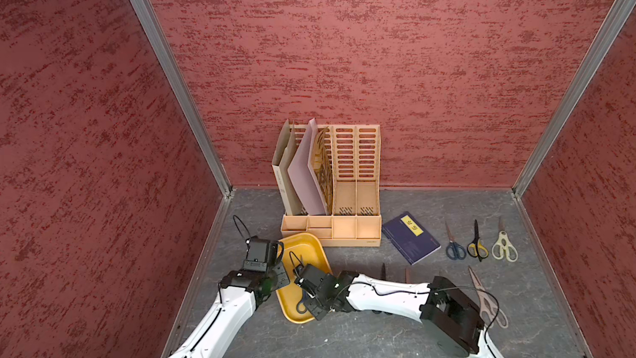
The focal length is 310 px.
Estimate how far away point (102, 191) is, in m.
0.67
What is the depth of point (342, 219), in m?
1.02
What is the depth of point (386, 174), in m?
1.23
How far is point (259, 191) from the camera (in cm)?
123.1
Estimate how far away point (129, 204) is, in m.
0.75
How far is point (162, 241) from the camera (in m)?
0.87
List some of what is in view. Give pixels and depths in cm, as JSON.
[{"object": "wooden desk file organizer", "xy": [353, 218], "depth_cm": 102.2}, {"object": "purple folder", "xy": [299, 171], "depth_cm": 95.7}]
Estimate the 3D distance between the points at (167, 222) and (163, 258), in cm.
10.5
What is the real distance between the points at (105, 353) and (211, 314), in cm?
38.3
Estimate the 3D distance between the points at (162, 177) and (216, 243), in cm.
29.9
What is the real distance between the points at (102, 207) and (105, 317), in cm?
24.1
